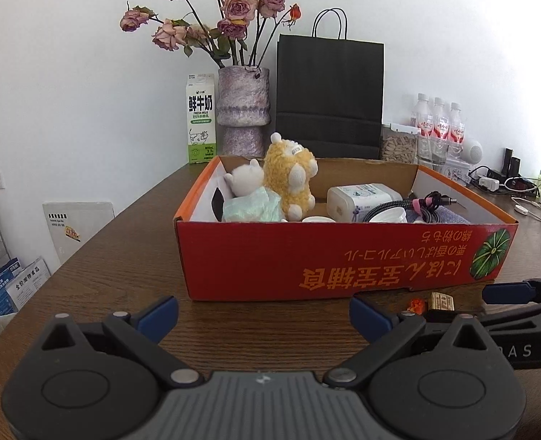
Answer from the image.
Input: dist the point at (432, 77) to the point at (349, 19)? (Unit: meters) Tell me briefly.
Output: 0.297 meters
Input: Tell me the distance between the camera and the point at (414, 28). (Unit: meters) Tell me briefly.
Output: Somewhere near 0.554 meters.
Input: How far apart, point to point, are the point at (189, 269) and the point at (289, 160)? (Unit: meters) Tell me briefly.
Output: Looks like 0.154 meters.
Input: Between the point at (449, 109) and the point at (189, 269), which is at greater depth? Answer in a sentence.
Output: The farther one is the point at (449, 109).
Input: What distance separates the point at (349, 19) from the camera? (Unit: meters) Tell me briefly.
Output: About 0.571 meters.
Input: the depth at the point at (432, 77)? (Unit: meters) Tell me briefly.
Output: 0.610 meters.
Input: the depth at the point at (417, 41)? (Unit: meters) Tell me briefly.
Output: Close to 0.571 meters.
